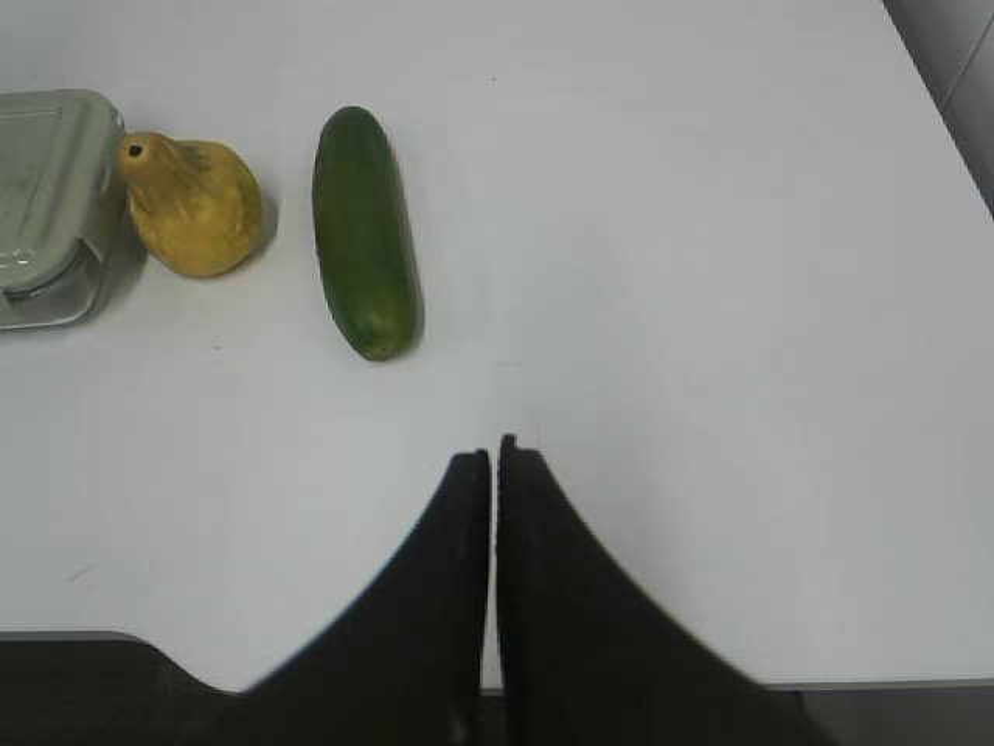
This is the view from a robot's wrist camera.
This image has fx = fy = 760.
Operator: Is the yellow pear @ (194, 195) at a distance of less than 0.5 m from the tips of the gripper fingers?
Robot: Yep.
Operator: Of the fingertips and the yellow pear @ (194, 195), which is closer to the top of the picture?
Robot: The yellow pear @ (194, 195).
